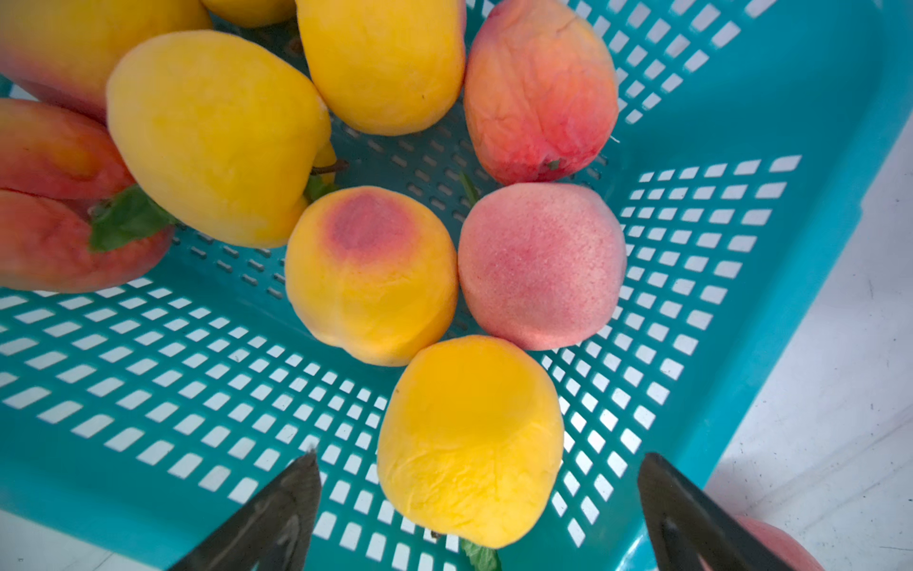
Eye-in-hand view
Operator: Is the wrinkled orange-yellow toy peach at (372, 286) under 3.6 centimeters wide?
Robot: No.
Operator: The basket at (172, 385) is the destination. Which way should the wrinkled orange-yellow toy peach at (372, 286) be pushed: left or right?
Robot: Left.
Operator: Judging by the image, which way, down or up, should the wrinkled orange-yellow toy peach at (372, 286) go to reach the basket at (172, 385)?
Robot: Down.
